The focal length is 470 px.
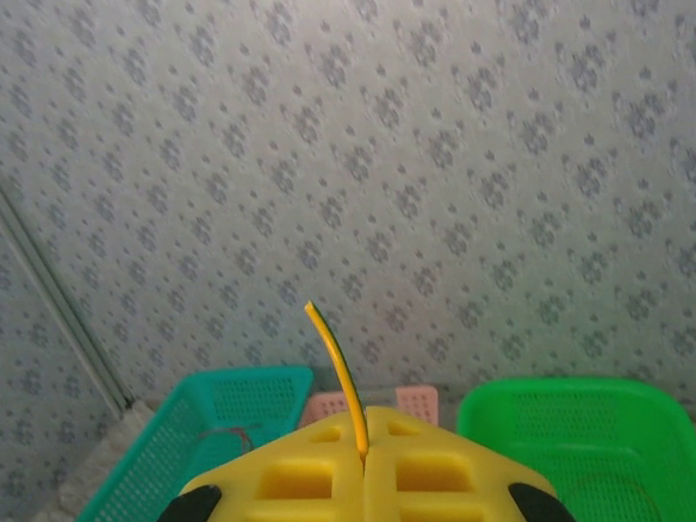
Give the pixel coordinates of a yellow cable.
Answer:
(339, 368)

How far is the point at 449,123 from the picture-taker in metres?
0.583

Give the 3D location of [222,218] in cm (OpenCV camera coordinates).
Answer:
(-20.1, -6.8, 74.7)

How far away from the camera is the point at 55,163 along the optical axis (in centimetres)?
78.5

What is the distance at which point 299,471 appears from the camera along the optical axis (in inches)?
2.86

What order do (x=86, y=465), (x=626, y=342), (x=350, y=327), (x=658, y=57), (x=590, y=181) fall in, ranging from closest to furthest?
(x=658, y=57) < (x=590, y=181) < (x=626, y=342) < (x=350, y=327) < (x=86, y=465)

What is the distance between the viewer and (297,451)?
0.074 m

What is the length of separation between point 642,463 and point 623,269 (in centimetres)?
24.9

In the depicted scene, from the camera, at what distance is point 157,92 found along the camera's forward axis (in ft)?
2.204

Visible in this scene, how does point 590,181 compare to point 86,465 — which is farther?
point 86,465

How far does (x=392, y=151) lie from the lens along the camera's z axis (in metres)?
0.620

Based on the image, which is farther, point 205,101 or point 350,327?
point 350,327

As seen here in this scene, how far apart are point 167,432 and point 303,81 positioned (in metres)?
0.599

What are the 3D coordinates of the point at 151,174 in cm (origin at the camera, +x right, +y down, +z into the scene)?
(-31.2, -13.8, 74.3)

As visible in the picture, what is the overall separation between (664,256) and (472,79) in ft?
1.110

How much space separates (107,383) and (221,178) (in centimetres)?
58.7

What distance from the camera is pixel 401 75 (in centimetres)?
57.1

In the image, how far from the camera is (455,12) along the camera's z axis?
52.2 cm
